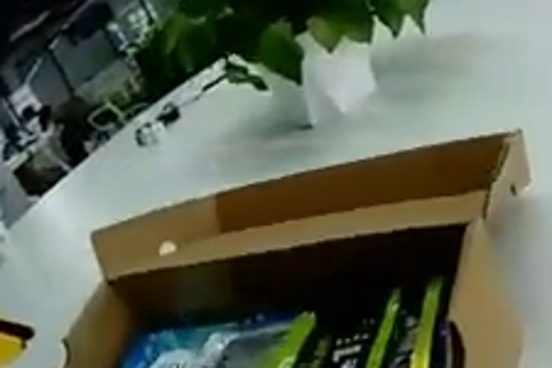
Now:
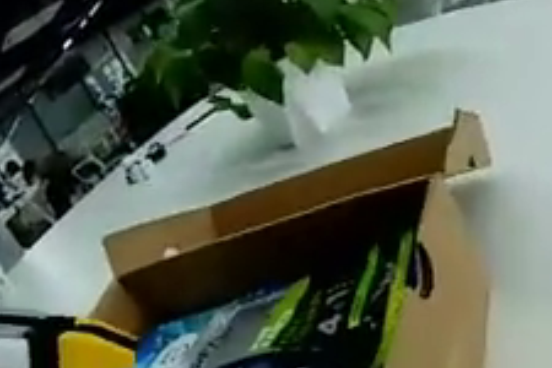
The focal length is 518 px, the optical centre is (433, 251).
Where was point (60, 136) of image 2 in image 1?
[79, 82]
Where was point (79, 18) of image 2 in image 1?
out of view
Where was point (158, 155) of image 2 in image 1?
[170, 117]
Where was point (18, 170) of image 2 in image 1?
[34, 115]
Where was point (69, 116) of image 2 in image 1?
[90, 62]
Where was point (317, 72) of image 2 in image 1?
[341, 50]
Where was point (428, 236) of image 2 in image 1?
[461, 307]
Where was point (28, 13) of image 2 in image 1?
out of view
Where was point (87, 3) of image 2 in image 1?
out of view
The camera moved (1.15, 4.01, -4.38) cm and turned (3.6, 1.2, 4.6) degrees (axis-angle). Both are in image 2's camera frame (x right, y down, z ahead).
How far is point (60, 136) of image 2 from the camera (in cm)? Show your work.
Same point in image 1: (79, 82)
Lens distortion: too large to triangulate
Depth by eye ≈ 478.9 cm
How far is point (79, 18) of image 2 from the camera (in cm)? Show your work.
Same point in image 1: out of view, so can't triangulate
Depth by eye ≈ 466.7 cm
